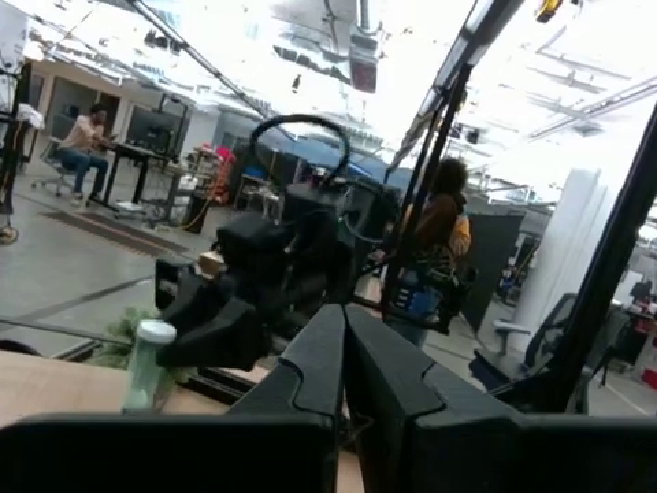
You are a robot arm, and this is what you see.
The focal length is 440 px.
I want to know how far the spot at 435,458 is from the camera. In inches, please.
2.0 inches
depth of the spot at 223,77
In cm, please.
497.5 centimetres
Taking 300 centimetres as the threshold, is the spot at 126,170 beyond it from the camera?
yes
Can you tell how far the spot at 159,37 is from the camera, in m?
4.867 metres
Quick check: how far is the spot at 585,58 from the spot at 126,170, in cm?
492.3 centimetres
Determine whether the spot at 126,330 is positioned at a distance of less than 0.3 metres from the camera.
no
